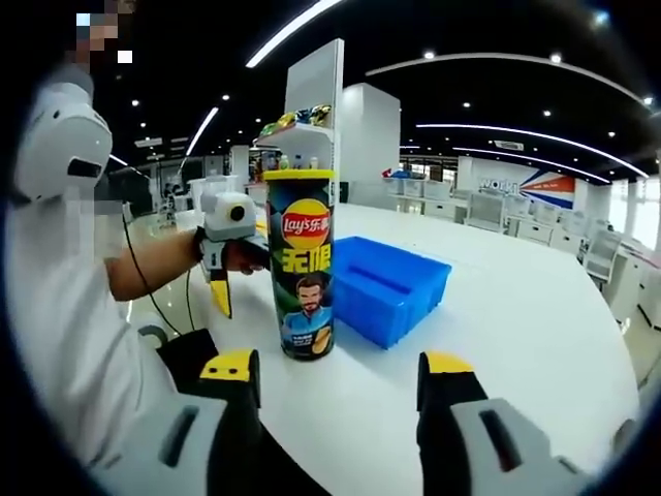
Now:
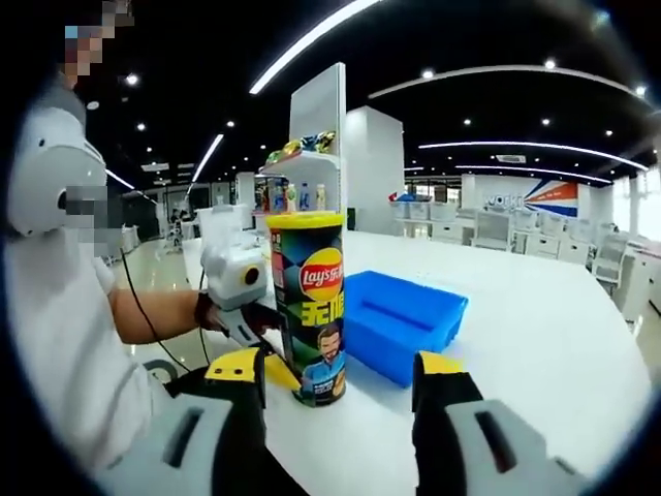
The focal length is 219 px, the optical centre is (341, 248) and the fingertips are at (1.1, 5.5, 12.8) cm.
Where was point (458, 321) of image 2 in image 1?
[441, 288]
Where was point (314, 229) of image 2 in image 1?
[300, 180]
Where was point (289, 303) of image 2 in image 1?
[273, 249]
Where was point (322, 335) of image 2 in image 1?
[301, 284]
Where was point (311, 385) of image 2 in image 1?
[290, 335]
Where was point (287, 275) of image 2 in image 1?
[272, 222]
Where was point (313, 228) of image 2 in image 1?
[299, 179]
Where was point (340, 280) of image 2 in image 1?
[323, 234]
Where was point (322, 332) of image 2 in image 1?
[301, 280]
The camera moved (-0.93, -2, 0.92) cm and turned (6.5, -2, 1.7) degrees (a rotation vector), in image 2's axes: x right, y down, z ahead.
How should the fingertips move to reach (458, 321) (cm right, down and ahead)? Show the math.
Same point in image 1: (441, 288)
Lens distortion: too large to triangulate
Estimated depth ≈ 28.3 cm
Right of the camera ≈ 17.6 cm
Down from the camera ≈ 11.1 cm
From the fingertips = (right, down, depth) − fingertips = (17.6, 11.1, 28.3) − (1.1, 5.5, 12.8) = (16.5, 5.6, 15.5) cm
Is that point where the fingertips would close? no
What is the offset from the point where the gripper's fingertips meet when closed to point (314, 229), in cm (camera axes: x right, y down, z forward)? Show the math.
Same point in image 1: (300, 180)
Lens distortion: too large to triangulate
Estimated depth ≈ 16.3 cm
Right of the camera = (x − centre x) × depth ÷ focal length = (314 − 341) × 16.3 ÷ 219 = -2.0 cm
Down from the camera = (y − centre y) × depth ÷ focal length = (229 − 248) × 16.3 ÷ 219 = -1.4 cm
From the fingertips = (right, down, depth) − fingertips = (-2.0, -1.4, 16.3) − (1.1, 5.5, 12.8) = (-3.1, -6.9, 3.5) cm
Is that point where the fingertips would close? no
